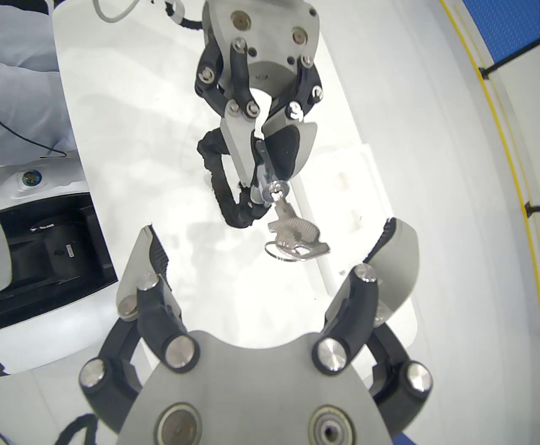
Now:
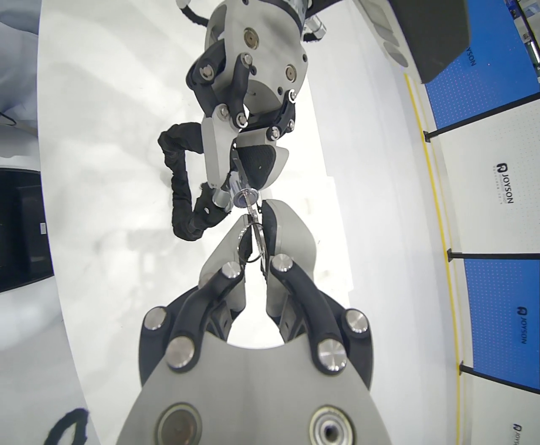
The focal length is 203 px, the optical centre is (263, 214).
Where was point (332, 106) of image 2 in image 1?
[363, 63]
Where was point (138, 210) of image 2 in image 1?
[180, 214]
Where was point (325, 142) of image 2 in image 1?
[361, 105]
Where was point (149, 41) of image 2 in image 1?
[158, 52]
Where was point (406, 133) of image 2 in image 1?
[457, 74]
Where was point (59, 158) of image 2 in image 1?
[107, 180]
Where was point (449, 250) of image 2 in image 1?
[528, 204]
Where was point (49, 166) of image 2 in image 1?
[96, 188]
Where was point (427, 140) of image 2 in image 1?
[485, 77]
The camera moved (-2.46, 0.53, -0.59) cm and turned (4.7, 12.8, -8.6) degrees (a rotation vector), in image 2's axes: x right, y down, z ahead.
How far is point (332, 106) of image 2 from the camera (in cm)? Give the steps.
In image 1: (363, 63)
Lens distortion: too large to triangulate
Estimated depth ≈ 147.8 cm
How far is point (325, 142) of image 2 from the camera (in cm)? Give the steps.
In image 1: (361, 105)
Lens distortion: small
Corrected for the turn = (361, 105) rotated by (-4.7, -12.8, 8.6) degrees = (319, 144)
Parallax in x = 319 - 325 = -6 px, too small to triangulate
Estimated depth ≈ 140.3 cm
